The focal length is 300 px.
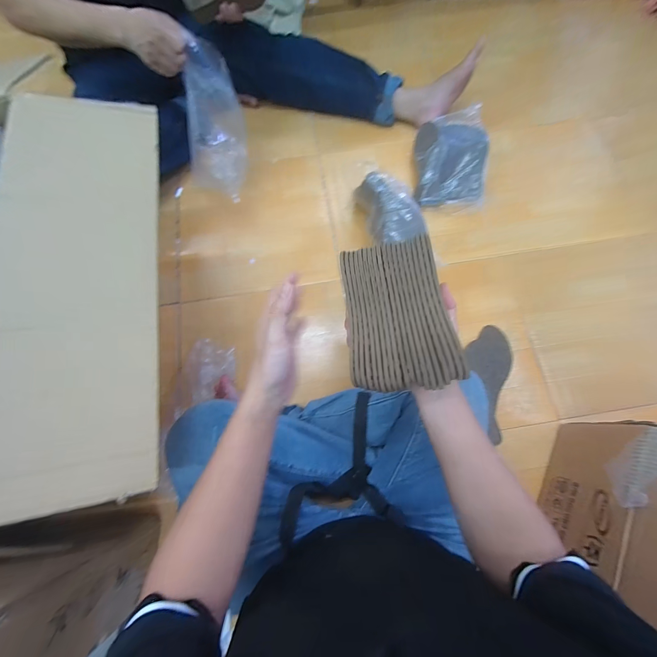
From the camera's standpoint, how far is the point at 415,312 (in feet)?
1.072

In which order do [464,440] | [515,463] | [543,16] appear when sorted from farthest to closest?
[543,16], [515,463], [464,440]

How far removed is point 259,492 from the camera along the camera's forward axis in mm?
309

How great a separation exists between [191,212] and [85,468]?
0.637 metres

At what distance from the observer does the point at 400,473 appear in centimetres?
47.3

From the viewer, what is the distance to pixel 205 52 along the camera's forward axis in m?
0.614

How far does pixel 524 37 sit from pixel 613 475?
1315 mm

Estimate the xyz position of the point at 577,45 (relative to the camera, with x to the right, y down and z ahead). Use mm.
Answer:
(803, -912, 956)

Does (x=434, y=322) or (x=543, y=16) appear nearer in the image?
(x=434, y=322)

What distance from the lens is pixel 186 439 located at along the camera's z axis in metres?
0.440

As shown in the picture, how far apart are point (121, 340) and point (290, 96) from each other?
827mm

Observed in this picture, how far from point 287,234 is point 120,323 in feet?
1.402

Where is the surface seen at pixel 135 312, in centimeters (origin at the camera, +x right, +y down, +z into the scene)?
(-31.6, -2.6, 48.6)

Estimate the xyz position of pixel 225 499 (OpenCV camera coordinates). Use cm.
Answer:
(-9.8, 16.3, 28.2)

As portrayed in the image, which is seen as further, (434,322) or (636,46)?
(636,46)

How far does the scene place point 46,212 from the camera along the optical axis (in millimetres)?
380

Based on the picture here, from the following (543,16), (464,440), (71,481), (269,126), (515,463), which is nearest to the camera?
(464,440)

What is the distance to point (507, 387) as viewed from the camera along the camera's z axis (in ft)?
2.133

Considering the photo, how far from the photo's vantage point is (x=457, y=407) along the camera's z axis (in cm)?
32.8

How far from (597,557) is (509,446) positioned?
0.655ft

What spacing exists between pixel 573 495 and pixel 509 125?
0.951 metres

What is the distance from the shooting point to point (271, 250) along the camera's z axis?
29.29 inches

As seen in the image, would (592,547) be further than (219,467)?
Yes
